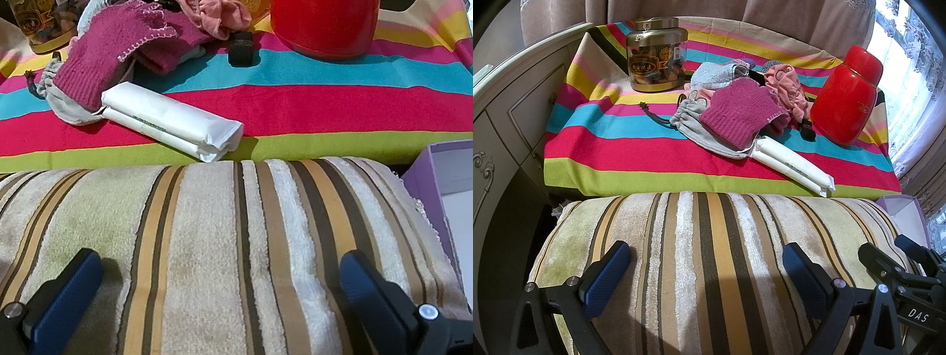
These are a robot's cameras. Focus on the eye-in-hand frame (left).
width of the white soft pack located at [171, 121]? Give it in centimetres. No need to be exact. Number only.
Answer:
4
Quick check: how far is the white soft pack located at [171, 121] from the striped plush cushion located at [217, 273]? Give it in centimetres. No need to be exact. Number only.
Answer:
14
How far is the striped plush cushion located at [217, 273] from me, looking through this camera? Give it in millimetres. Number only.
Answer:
107
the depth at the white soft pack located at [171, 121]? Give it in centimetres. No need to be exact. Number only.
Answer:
22
